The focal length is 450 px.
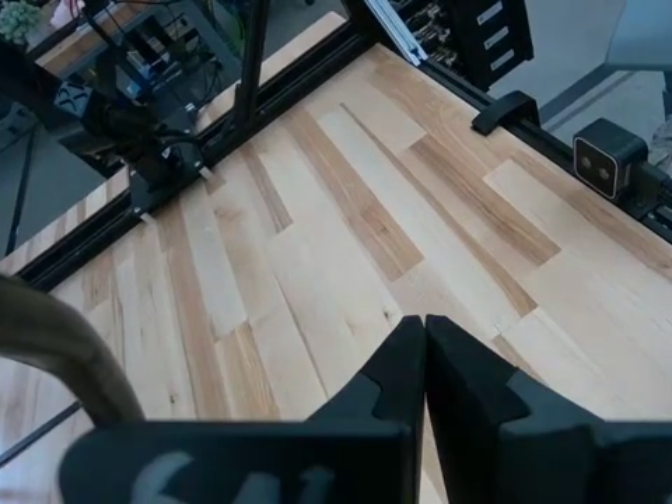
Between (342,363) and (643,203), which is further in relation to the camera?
(342,363)

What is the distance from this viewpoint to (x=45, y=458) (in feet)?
1.658

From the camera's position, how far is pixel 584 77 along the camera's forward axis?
142.7 centimetres

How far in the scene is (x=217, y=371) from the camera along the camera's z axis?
1.477 feet

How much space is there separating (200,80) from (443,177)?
2579 millimetres

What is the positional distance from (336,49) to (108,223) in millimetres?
423

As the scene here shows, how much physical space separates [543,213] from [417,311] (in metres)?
0.133

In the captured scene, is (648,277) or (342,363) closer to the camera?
(648,277)

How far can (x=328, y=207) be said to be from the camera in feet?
1.645

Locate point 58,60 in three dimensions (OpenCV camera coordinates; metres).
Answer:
(-0.956, -0.663, 1.674)

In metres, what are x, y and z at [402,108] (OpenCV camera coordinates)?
(0.080, -0.170, 0.534)

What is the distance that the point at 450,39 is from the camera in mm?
677

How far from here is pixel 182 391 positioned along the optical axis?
0.459 m

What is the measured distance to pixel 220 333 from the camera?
47.7cm

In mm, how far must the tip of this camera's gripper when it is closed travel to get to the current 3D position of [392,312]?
280

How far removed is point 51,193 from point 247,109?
295.0 cm

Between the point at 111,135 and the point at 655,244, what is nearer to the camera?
the point at 655,244

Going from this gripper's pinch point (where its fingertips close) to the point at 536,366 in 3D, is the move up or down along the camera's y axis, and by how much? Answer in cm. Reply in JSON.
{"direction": "down", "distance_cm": 5.9}

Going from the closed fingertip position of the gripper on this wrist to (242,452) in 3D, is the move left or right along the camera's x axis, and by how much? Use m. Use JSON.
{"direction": "left", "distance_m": 0.029}

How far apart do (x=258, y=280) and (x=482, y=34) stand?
0.506 metres

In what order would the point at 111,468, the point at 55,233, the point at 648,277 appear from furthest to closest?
the point at 55,233, the point at 648,277, the point at 111,468

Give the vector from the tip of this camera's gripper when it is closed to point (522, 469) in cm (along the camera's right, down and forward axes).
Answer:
(-0.1, 0.4, -6.0)

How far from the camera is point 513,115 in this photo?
0.432 meters

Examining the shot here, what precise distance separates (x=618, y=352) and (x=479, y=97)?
308 millimetres

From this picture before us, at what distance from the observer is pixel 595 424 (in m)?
0.035

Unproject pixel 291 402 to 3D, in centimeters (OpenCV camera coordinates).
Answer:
(-3.6, 12.7, 38.7)

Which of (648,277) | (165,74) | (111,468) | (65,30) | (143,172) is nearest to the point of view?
(111,468)
